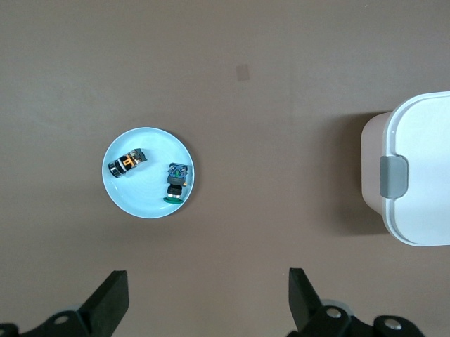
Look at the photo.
The green-capped switch located at [175, 184] on the left side of the tool? Reply YES or NO. Answer: YES.
Lateral offset, tool tip to the orange switch located at [127, 163]? Answer: 0.181 metres to the left.
Sideways adjustment for the white box located at [422, 182]? Answer: 0.305 metres to the right.
What translation, sideways and vertical only, points the jaws at the light blue plate located at [148, 143]? Answer: 0.149 metres to the left and 0.085 metres up.
